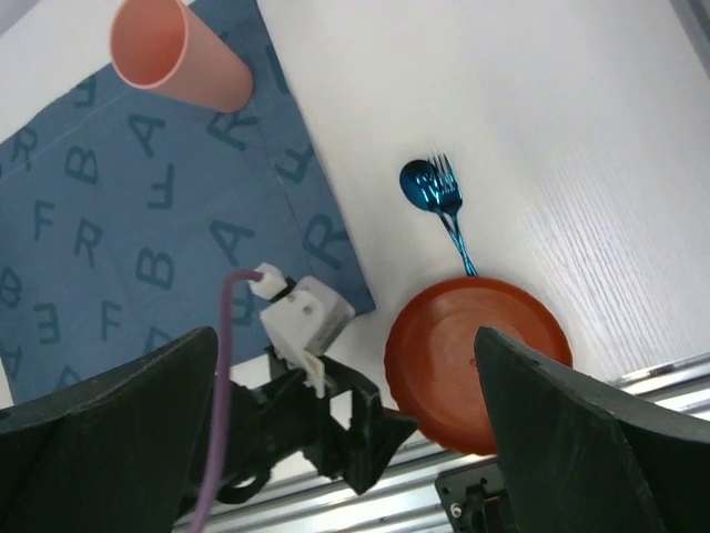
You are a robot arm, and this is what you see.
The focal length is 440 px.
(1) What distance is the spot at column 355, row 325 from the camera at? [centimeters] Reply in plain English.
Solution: Looking through the camera, the spot at column 355, row 325 is about 47 centimeters away.
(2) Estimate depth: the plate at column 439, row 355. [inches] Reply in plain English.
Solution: Relative to the camera, the plate at column 439, row 355 sits at a depth of 17 inches.
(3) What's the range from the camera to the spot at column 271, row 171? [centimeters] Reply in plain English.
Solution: The spot at column 271, row 171 appears at a camera distance of 49 centimeters.
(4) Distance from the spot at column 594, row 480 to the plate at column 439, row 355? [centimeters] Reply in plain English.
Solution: In the real scene, the plate at column 439, row 355 and the spot at column 594, row 480 are separated by 37 centimeters, point to point.
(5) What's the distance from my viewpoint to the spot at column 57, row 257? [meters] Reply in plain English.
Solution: From the viewpoint of this photo, the spot at column 57, row 257 is 0.59 meters away.
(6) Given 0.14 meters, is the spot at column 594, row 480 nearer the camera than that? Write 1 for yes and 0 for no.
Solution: 1
